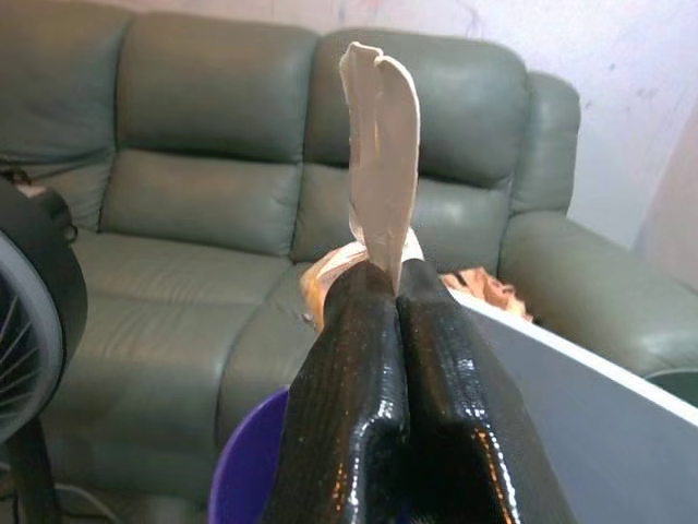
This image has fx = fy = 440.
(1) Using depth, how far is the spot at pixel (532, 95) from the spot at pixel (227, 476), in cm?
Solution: The segment joining the spot at pixel (532, 95) and the spot at pixel (227, 476) has a length of 105.7 cm.
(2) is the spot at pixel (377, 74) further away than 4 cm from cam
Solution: yes
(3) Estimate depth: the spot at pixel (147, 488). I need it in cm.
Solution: Seen from the camera, the spot at pixel (147, 488) lies at a depth of 80.9 cm.
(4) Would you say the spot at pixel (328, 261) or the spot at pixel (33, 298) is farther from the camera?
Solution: Of the two, the spot at pixel (328, 261) and the spot at pixel (33, 298), the farther is the spot at pixel (33, 298).
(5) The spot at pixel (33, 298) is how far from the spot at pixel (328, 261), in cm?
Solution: Measured in 3D, the distance from the spot at pixel (328, 261) to the spot at pixel (33, 298) is 31.3 cm.
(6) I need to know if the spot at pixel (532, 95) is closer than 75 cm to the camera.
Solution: no
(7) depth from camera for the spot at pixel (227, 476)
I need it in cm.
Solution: Relative to the camera, the spot at pixel (227, 476) sits at a depth of 36.5 cm.
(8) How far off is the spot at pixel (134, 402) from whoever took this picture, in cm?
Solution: In this image, the depth of the spot at pixel (134, 402) is roughly 69.3 cm.
